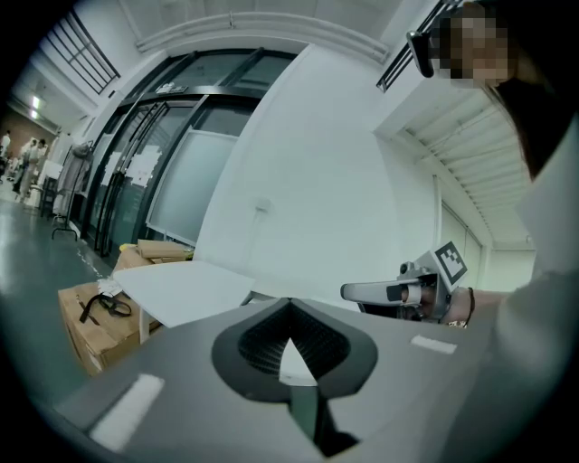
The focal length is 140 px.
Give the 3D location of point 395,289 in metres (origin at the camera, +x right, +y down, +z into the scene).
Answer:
(0.139, 0.079, 0.143)

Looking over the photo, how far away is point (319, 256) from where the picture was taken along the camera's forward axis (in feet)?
3.131

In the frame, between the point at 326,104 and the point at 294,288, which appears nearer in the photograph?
the point at 294,288

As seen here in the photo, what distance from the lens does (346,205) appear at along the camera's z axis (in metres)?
1.009

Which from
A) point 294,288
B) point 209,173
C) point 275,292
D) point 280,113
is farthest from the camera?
point 209,173

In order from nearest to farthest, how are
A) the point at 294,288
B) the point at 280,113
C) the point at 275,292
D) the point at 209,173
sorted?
the point at 275,292
the point at 294,288
the point at 280,113
the point at 209,173

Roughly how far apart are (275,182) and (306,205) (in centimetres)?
28.4

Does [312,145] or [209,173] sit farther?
[209,173]

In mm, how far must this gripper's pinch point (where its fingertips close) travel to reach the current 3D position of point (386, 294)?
127

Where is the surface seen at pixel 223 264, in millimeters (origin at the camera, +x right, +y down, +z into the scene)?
(-450, 242, 876)

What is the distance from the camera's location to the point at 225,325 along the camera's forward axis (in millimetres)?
60

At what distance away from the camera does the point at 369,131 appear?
3.665ft

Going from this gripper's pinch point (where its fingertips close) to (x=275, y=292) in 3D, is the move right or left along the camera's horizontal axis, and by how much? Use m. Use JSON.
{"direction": "left", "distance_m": 0.061}

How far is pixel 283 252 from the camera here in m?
0.932

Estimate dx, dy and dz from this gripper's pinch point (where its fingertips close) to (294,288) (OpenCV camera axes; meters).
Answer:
(0.030, 0.359, 0.806)

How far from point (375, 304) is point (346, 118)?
1.625 meters

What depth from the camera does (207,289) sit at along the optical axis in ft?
1.619

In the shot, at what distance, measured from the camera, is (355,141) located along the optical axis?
1.080 meters

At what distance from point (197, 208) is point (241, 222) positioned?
685 millimetres

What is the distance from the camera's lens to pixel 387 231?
103.8 cm

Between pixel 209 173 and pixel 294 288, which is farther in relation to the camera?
pixel 209 173

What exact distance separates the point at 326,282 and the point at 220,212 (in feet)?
2.982

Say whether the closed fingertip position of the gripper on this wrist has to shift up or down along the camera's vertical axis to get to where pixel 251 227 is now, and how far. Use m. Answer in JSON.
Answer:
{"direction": "up", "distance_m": 0.069}

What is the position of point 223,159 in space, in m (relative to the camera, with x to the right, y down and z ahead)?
(-0.705, -0.751, 1.285)

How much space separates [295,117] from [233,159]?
69.4cm

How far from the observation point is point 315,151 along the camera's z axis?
3.351 feet

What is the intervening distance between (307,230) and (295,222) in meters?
0.098
